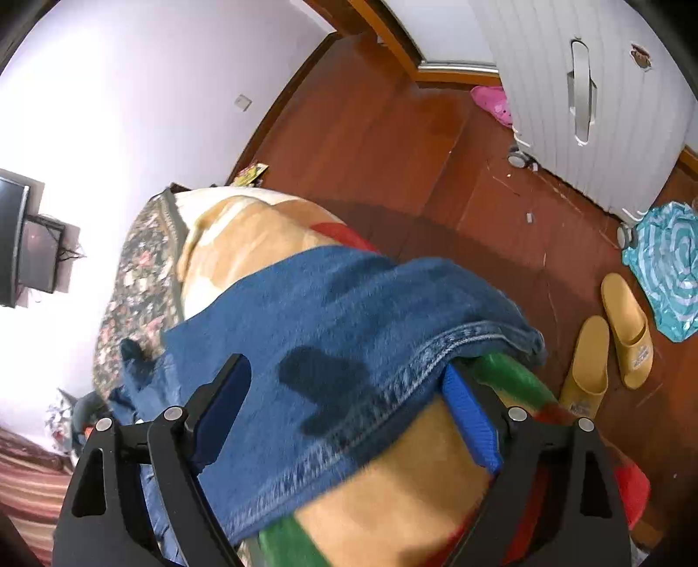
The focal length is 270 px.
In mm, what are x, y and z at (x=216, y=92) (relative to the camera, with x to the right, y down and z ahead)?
(-695, -1102, 1082)

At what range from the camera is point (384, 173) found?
799mm

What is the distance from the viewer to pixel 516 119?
376 mm

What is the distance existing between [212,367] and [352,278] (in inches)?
4.69

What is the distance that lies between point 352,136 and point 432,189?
454 millimetres

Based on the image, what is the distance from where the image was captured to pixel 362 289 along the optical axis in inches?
5.17

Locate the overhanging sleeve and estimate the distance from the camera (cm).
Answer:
(349,314), 12.6 cm

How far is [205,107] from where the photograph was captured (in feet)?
3.596

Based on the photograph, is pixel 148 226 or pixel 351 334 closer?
pixel 351 334

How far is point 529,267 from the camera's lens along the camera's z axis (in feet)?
1.638

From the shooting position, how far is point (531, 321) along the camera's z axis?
478 mm

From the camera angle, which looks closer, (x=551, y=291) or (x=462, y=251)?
(x=551, y=291)

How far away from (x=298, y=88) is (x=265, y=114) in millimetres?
275

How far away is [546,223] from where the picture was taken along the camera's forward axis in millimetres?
482

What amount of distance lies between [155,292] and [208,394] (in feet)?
1.530

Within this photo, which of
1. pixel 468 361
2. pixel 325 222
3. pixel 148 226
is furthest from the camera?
pixel 148 226

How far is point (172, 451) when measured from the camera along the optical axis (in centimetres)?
5.0

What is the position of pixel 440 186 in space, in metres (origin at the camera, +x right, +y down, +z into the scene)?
(0.278, -0.286, 0.673)
